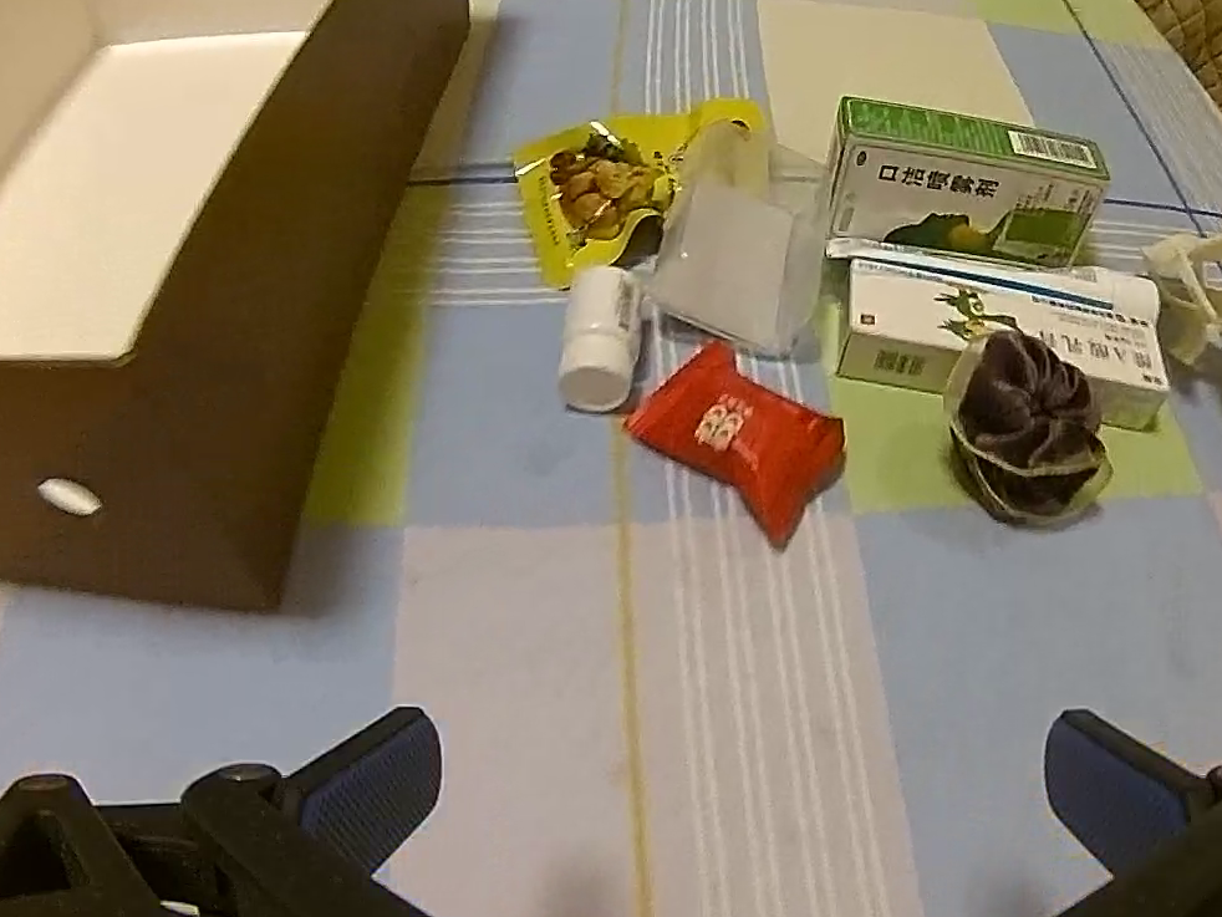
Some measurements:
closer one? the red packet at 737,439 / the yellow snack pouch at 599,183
the red packet
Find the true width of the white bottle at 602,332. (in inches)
1.0 inches
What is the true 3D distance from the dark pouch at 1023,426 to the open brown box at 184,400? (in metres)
0.245 metres
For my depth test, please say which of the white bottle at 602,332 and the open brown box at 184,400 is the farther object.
the white bottle
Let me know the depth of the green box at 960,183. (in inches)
13.9 inches
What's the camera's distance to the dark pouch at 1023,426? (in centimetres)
29.5 centimetres
